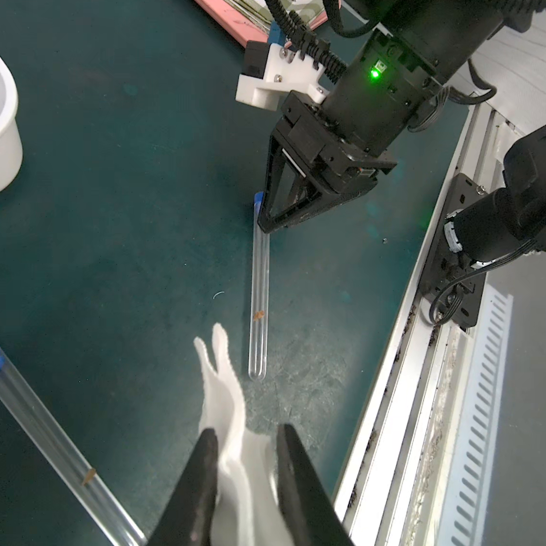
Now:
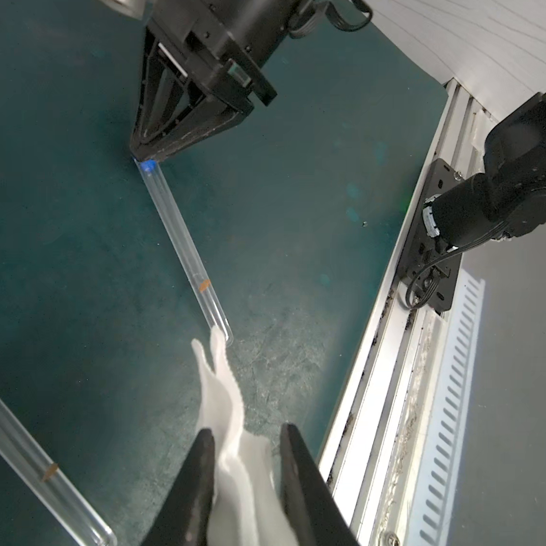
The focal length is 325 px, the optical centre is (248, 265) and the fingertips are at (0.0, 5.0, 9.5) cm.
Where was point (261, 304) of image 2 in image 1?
[283, 320]
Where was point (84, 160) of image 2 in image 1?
[119, 189]
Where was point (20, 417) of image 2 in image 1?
[64, 425]
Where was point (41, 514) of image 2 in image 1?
[81, 516]
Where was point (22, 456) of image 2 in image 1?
[65, 461]
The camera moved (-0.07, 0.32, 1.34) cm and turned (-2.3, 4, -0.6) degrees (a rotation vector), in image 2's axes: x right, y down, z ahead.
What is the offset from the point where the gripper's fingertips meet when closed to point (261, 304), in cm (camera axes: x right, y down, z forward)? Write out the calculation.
Match in image 1: (283, 320)
Lens distortion: small
With the camera's turn undone = (283, 320) rotated by (2.3, -4, 0.6) degrees = (260, 307)
Parallax in y = 307 − 304 = 3 px, too small to triangulate
Estimated depth ≈ 27.2 cm
Right of the camera ≈ 1.1 cm
Down from the camera ≈ 3.0 cm
Offset = (right, down, depth) − fingertips = (1.1, 3.0, 27.2) − (0.0, 5.0, 9.5) = (1.1, -2.0, 17.7) cm
If I closed now, would that point be between the fingertips? no
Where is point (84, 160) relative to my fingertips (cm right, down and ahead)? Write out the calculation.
Match in image 1: (119, 189)
Lens distortion: small, but non-square pixels can throw off triangulation
Estimated depth ≈ 25.3 cm
Right of the camera ≈ -12.8 cm
Down from the camera ≈ -7.6 cm
Offset = (right, down, depth) − fingertips = (-12.8, -7.6, 25.3) − (0.0, 5.0, 9.5) = (-12.8, -12.6, 15.8) cm
If I closed now, would that point be between the fingertips? no
